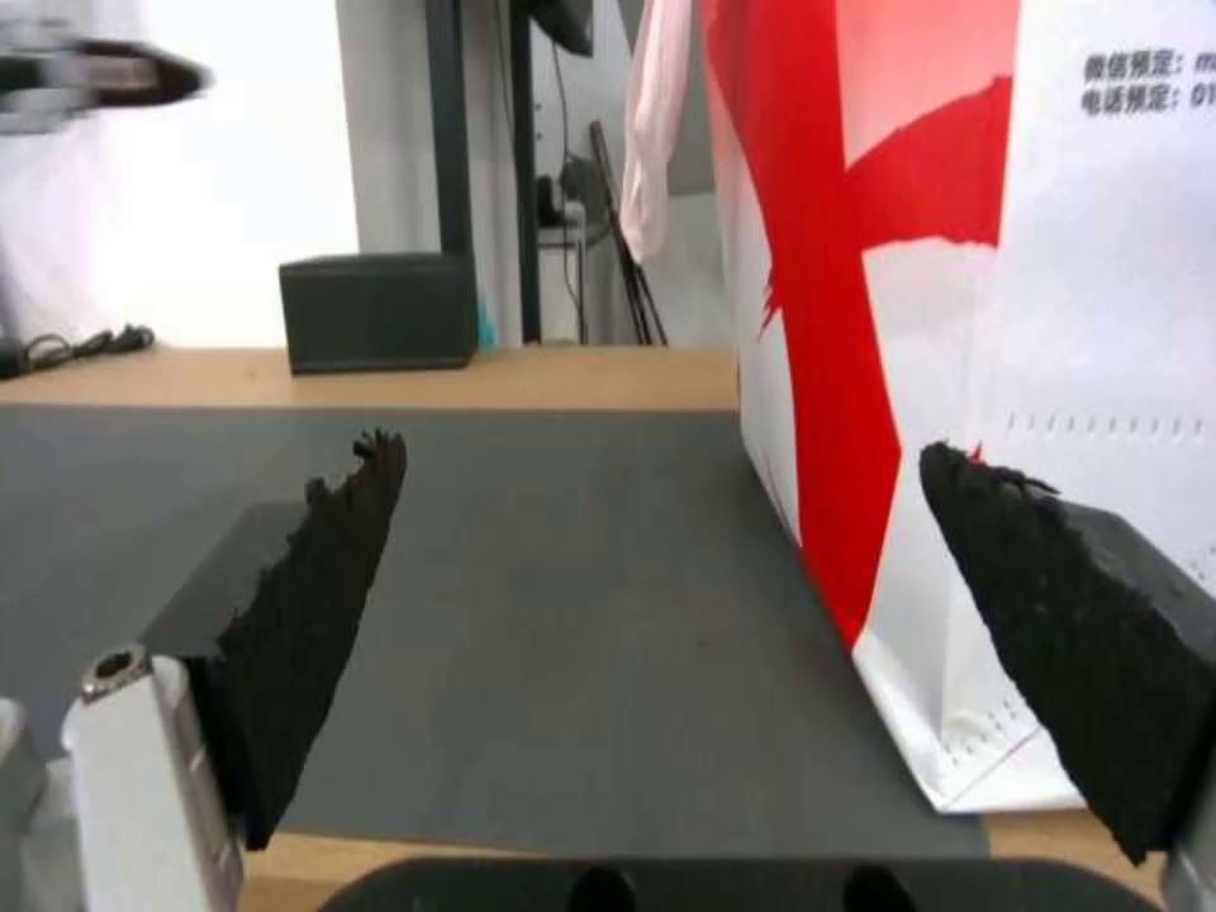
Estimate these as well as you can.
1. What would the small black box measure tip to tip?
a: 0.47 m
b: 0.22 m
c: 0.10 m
b
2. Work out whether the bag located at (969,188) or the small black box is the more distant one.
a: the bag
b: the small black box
b
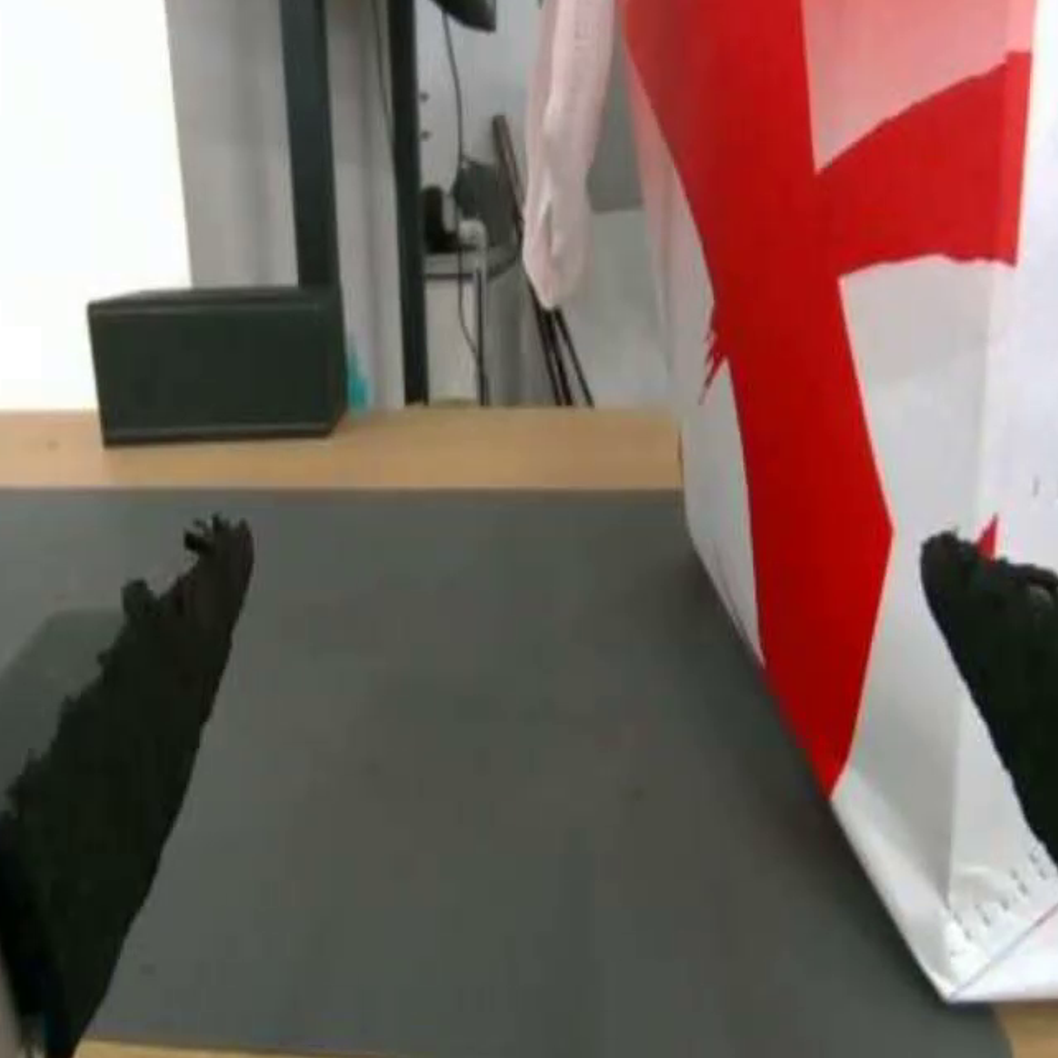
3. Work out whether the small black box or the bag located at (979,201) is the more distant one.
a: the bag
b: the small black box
b
